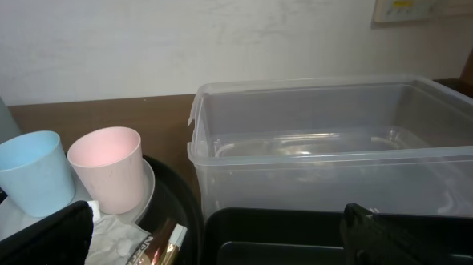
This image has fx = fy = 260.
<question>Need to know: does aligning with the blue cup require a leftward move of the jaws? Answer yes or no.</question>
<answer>Yes</answer>
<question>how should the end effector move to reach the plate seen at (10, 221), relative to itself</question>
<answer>Left 24.2 centimetres; down 16.3 centimetres; forward 15.3 centimetres</answer>
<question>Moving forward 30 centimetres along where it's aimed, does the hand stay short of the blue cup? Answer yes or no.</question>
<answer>No</answer>
